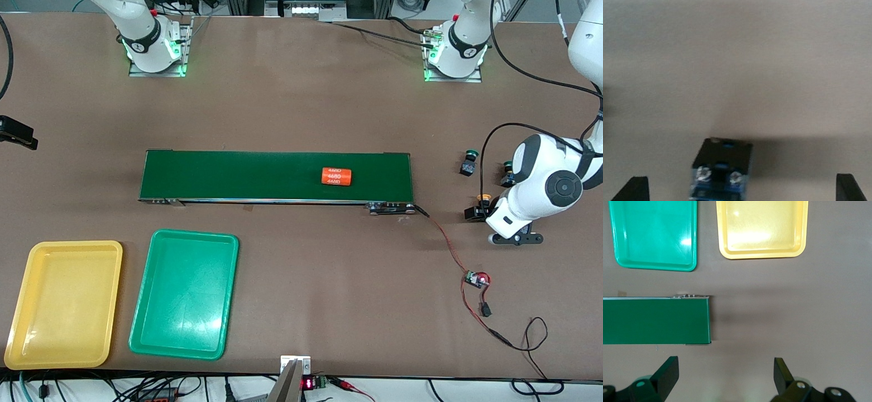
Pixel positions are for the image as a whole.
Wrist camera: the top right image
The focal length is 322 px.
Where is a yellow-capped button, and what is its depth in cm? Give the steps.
Pixel: (719, 186)
Opposite edges: (689, 196), (745, 199)
Span in the image = √((745 - 689)² + (199 - 196)²) = 56 px
True span ≈ 2.9 cm
Distance = focal length × true span / span in the image = 322 × 2.9 / 56 = 16.7 cm
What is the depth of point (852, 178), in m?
0.143
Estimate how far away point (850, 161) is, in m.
0.193
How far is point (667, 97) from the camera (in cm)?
18.7
